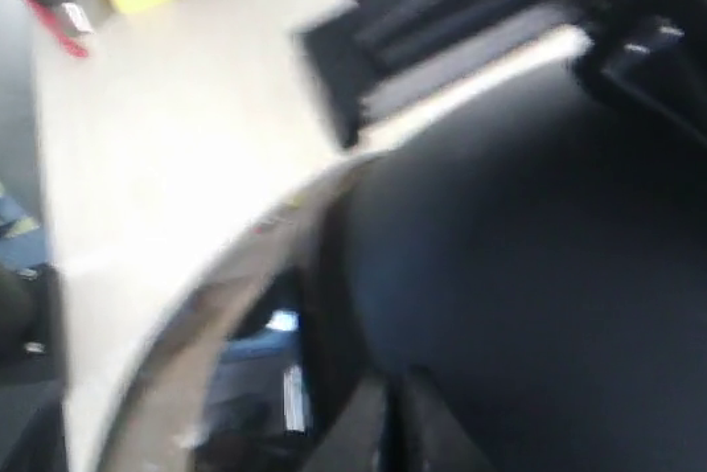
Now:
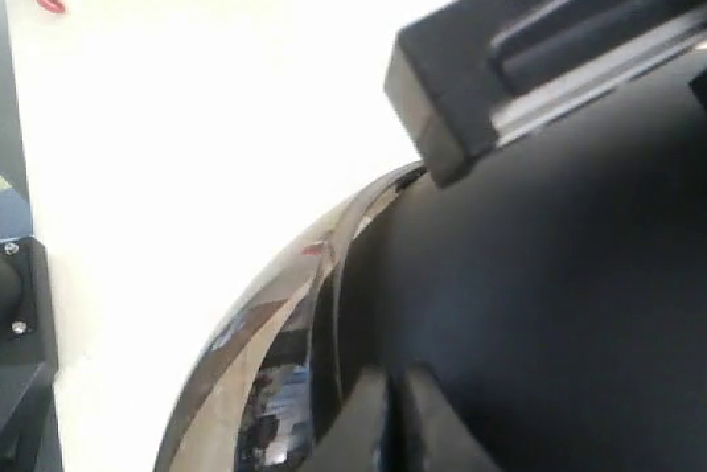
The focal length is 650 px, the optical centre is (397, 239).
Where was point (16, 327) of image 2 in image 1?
[30, 347]
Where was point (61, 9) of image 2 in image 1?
[83, 54]
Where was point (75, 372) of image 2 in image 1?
[86, 387]
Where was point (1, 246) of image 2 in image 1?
[18, 271]
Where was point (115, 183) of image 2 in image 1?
[128, 212]
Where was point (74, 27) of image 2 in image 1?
[94, 69]
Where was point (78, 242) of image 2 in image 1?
[92, 268]
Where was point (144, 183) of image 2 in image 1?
[155, 212]
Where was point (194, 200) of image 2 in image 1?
[202, 227]
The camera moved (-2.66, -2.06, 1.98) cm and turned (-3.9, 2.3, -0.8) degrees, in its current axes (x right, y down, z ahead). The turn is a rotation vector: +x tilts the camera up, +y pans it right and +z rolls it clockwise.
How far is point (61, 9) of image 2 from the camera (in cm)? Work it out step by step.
Match in image 1: (83, 54)
Lens distortion: small
Corrected for the turn = (83, 54) rotated by (3.9, -2.3, 0.8) degrees = (46, -4)
Disparity in x = 46 - 61 = -15 px
Pixels from centre = 46 - 397 = -351 px
Depth = (focal length * move right - pixels from centre * move ahead) / disparity = (650 * (-2.66) - (-351) * 1.98) / (-15) = (-1729 - (-694.98)) / (-15) = -1034.02 / (-15) = 68.9 cm
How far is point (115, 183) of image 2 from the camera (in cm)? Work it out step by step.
Match in image 1: (128, 212)
Lens distortion: small
Corrected for the turn = (128, 212) rotated by (3.9, -2.3, 0.8) degrees = (96, 163)
Disparity in y = 163 - 183 = -20 px
Pixels from centre = 163 - 239 = -76 px
Depth = (focal length * move down - pixels from centre * move ahead) / disparity = (650 * (-2.06) - (-76) * 1.98) / (-20) = (-1339 - (-150.48)) / (-20) = -1188.52 / (-20) = 59.4 cm
